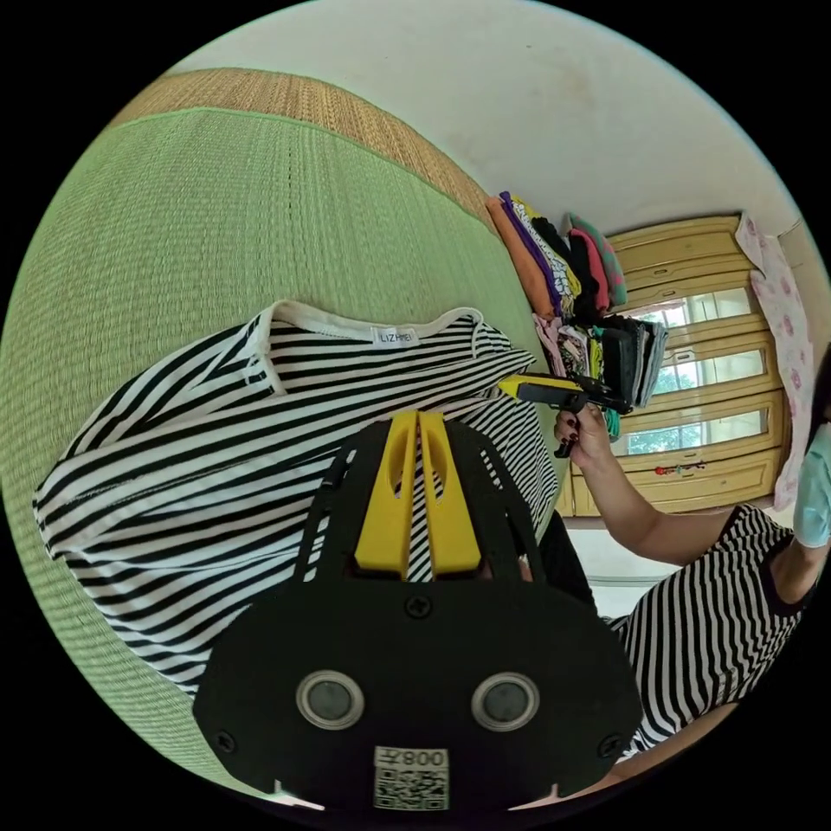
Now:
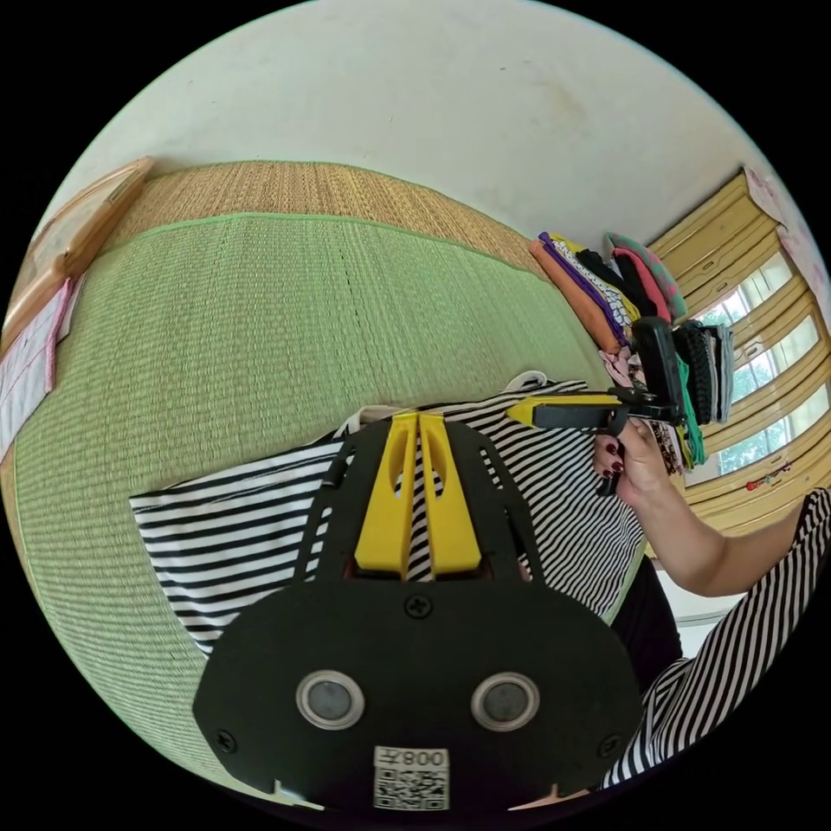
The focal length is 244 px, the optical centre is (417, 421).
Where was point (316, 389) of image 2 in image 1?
[226, 276]
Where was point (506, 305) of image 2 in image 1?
[451, 242]
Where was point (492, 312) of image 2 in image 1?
[435, 243]
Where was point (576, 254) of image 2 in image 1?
[533, 220]
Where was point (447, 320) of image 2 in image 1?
[387, 236]
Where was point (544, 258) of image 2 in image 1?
[498, 215]
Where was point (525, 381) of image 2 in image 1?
[459, 316]
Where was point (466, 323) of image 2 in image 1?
[406, 244]
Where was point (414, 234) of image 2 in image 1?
[372, 152]
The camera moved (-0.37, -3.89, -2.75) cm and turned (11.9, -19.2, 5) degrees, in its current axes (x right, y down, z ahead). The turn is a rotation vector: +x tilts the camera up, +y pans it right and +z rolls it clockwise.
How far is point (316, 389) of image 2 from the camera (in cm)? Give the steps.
In image 1: (226, 276)
Lens distortion: too large to triangulate
Depth by eye ~ 23.2 cm
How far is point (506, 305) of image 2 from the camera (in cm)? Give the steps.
In image 1: (451, 242)
Lens distortion: too large to triangulate
Depth by eye ~ 47.4 cm
